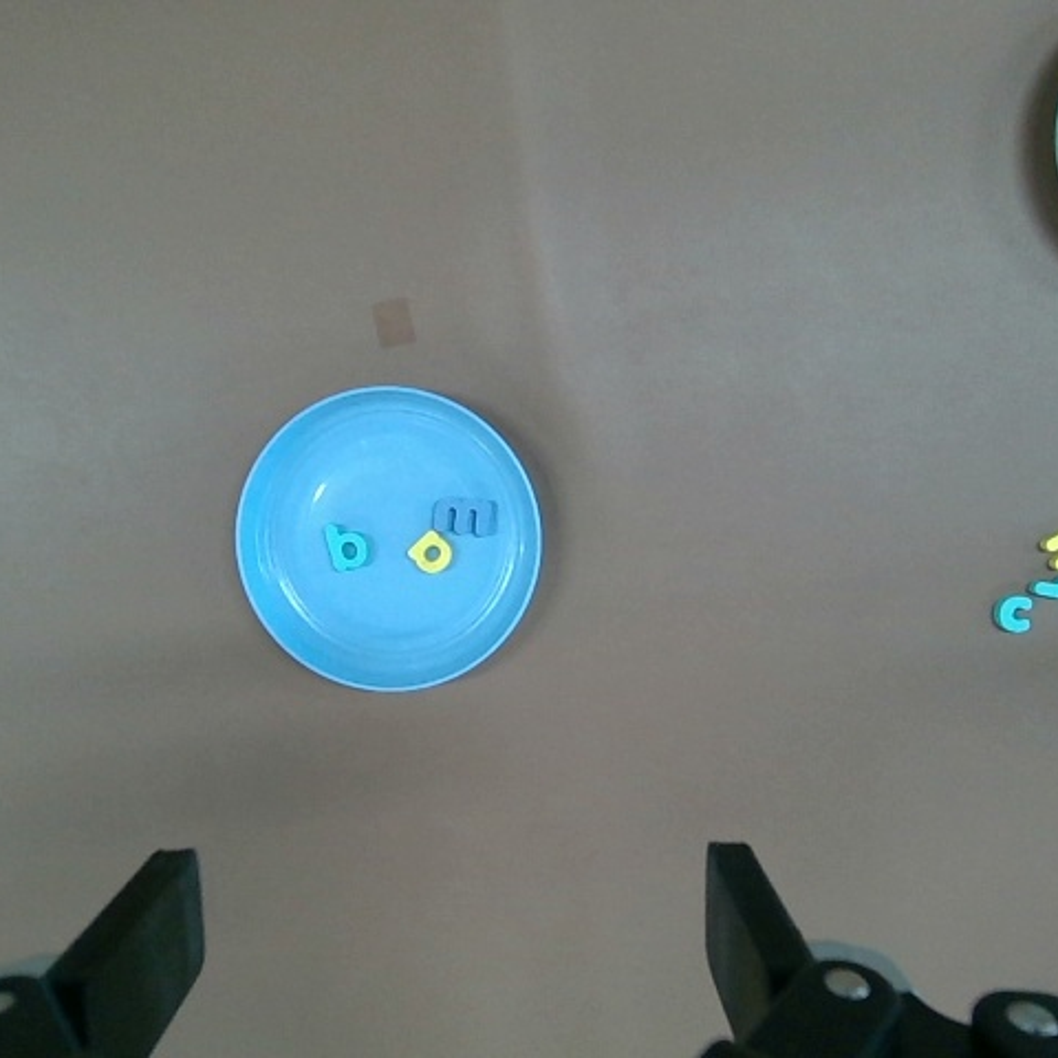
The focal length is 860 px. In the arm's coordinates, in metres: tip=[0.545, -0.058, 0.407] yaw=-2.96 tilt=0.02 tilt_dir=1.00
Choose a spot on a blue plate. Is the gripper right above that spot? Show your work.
Blue plate: at (380, 468)
Going straight down, the gripper lands at: (506, 568)
Error right in the picture ≈ -0.083 m
Error up in the picture ≈ 0.068 m
Picture right, in the arm's axes = (cos(yaw), sin(yaw)) = (cos(-2.96), sin(-2.96)) = (-0.984, -0.181)
Picture up, in the arm's axes = (-sin(yaw), cos(yaw)) = (0.181, -0.984)
Move = error right × picture right + error up × picture up = -0.083 × (-0.984, -0.181) + 0.068 × (0.181, -0.984) = (0.094, -0.052) m
New position = tip + move = (0.545, -0.058) + (0.094, -0.052) = (0.639, -0.110) m
Distance to move = √(0.094² + (-0.052)²) = 0.107 m
Lined up (within 0.02 m)? 0.107 ≥ 0.02, so no
